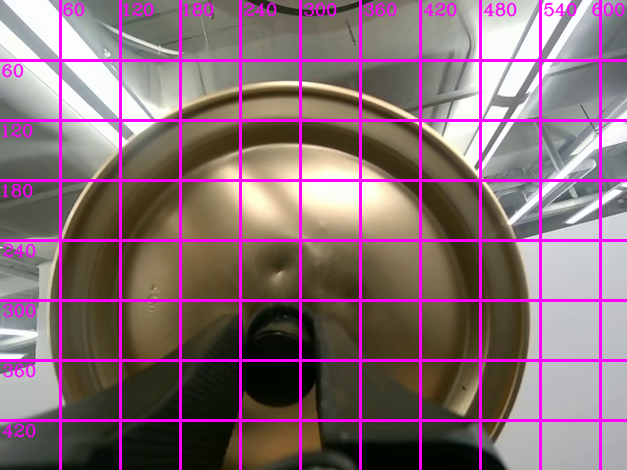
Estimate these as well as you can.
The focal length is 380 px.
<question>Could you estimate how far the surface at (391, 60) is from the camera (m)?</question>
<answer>1.95 m</answer>
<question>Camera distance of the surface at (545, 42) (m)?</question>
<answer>1.73 m</answer>
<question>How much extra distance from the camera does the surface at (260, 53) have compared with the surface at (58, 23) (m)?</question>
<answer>0.55 m</answer>
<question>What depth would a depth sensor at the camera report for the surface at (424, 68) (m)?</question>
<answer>2.04 m</answer>
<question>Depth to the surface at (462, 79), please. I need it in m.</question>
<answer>2.16 m</answer>
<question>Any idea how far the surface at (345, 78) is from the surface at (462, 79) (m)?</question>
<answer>0.70 m</answer>
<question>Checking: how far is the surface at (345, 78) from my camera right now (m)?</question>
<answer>2.01 m</answer>
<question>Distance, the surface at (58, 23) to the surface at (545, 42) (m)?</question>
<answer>2.00 m</answer>
